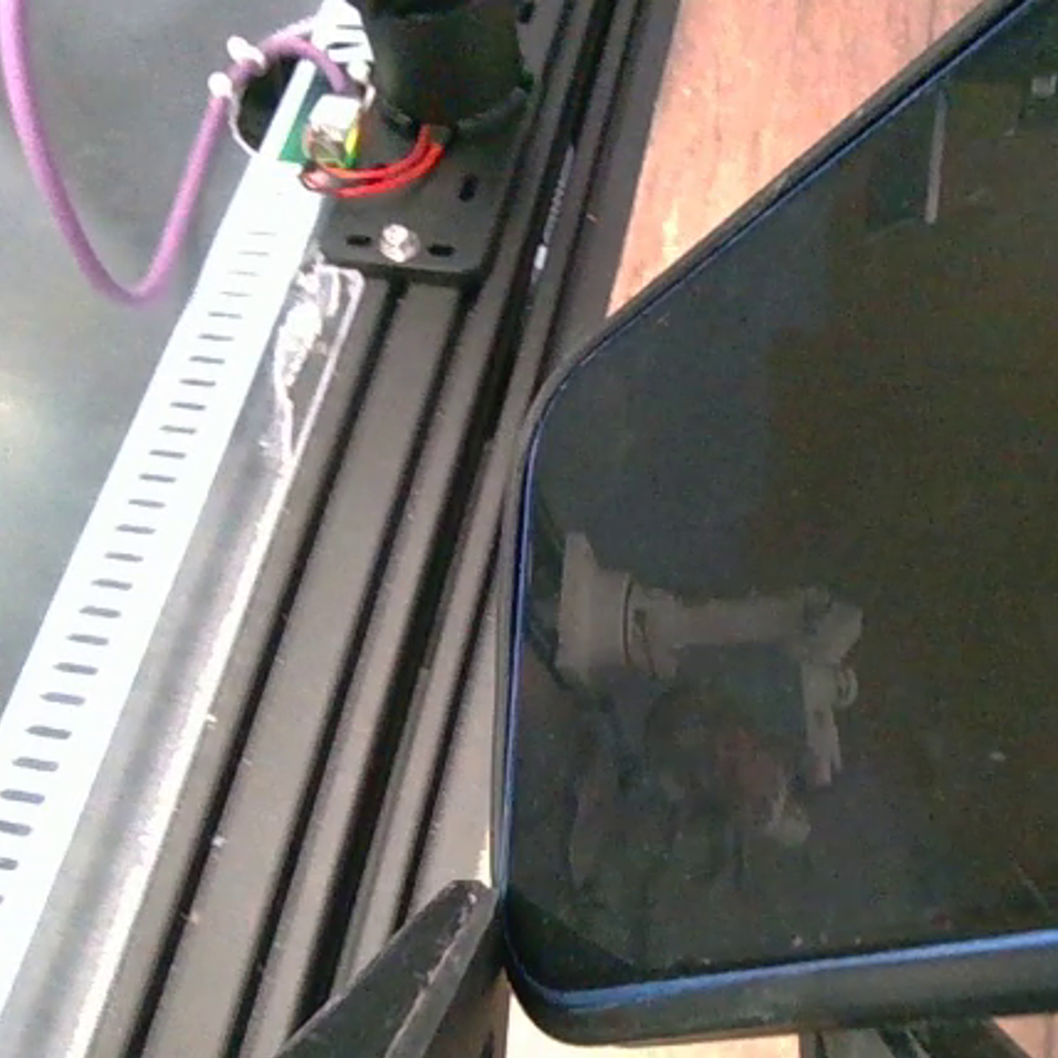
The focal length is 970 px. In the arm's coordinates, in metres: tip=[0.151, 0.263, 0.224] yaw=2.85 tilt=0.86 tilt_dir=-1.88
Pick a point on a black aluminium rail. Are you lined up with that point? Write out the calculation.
Black aluminium rail: pixel (384, 520)
Where the gripper would land if lowered straight down: (654, 941)
Error right in the image ≈ -0.094 m
Error up in the image ≈ 0.161 m
Image right, in the arm's axes = (cos(yaw), sin(yaw)) = (cos(2.85), sin(2.85)) = (-0.958, 0.287)
Image up, in the arm's axes = (-sin(yaw), cos(yaw)) = (-0.287, -0.958)
Move = error right · image right + error up · image up = -0.094 · (-0.958, 0.287) + 0.161 · (-0.287, -0.958) = (0.044, -0.181) m
Target = tip + move = (0.151, 0.263) + (0.044, -0.181) = (0.195, 0.082) m
Distance to move = √(0.044² + (-0.181)²) = 0.186 m
Lined up (within 0.02 m)? 0.186 ≥ 0.02, so no
